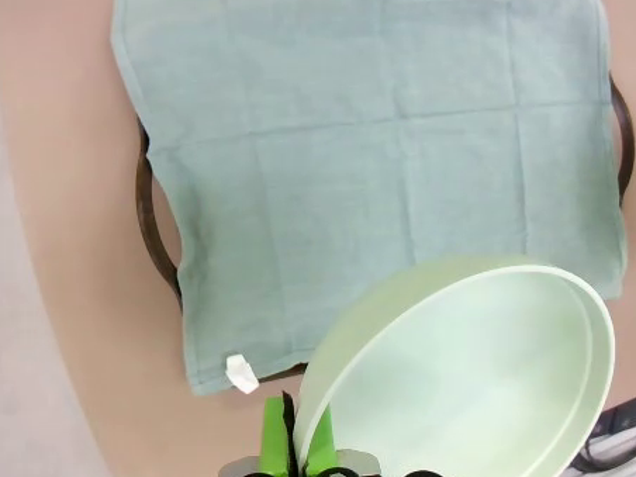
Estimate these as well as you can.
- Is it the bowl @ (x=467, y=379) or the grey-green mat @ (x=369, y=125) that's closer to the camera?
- The bowl is nearer the lens.
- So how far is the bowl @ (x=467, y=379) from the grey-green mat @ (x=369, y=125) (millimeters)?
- Around 260 millimetres.
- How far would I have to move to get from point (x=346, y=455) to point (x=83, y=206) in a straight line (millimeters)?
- 335 millimetres or so.
